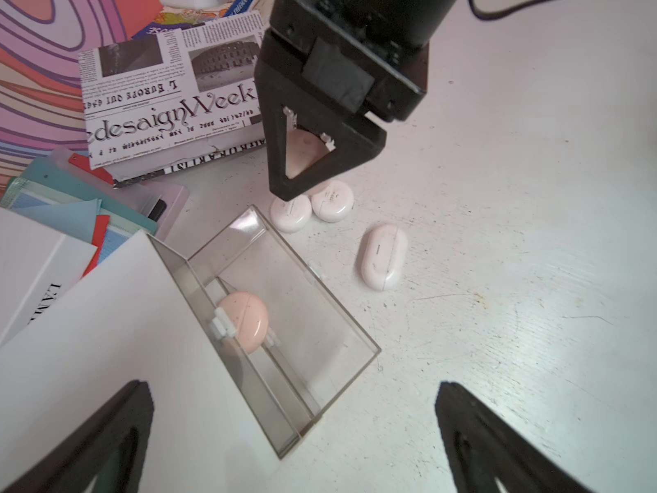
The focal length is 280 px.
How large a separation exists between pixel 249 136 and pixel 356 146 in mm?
264

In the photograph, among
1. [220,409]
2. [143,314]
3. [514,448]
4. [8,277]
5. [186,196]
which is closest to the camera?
[514,448]

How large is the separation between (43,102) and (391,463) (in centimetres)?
59.9

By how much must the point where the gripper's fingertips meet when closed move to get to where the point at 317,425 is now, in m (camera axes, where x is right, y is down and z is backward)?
(-0.003, 0.101, -0.155)

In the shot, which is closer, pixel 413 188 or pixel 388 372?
pixel 388 372

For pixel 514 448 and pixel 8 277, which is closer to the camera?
pixel 514 448

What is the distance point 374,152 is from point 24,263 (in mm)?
354

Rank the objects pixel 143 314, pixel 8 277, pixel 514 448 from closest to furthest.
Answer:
pixel 514 448 < pixel 143 314 < pixel 8 277

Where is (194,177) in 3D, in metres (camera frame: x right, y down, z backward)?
(-0.190, -0.091, -0.373)

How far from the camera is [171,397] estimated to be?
0.443 ft

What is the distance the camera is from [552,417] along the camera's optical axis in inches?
9.43

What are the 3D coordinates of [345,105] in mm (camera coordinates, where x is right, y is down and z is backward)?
(7, -58, -122)

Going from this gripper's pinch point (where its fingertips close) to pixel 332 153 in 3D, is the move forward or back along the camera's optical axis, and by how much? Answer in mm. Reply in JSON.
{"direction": "forward", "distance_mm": 56}

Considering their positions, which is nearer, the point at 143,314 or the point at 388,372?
the point at 143,314

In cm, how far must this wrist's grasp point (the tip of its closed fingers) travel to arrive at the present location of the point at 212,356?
7.0

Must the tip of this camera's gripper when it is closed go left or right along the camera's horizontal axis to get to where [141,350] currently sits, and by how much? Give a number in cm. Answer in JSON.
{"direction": "left", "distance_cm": 9.5}

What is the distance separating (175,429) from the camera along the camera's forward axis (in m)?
0.13

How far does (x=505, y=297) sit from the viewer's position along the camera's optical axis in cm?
27.7

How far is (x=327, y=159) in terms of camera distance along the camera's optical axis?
156 millimetres

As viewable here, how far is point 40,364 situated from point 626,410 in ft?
1.35

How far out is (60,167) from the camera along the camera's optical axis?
1.181 ft

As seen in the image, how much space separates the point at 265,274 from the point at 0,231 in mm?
285

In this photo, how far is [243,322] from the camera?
217mm

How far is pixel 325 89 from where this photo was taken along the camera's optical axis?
0.387 feet

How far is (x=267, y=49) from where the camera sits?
0.12m

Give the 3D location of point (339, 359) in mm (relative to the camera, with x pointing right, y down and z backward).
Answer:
(9, 102, -270)

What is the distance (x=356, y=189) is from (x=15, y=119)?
0.47 m
